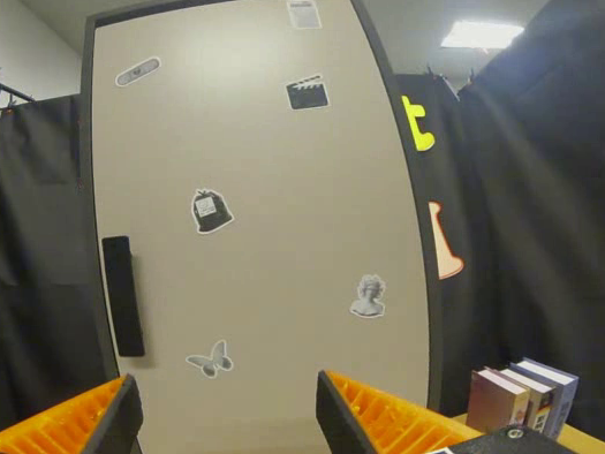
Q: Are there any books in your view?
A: Yes, there are a few books standing at the lower right.
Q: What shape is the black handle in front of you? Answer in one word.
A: Rectangular
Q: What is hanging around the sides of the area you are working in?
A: Dark curtains
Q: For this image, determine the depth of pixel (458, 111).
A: Looks like 143.4 centimeters.
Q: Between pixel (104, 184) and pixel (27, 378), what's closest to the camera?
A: Pixel (104, 184) is closer to the camera.
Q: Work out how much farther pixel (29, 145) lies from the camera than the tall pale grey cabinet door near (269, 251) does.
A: Approximately 68.1 centimeters.
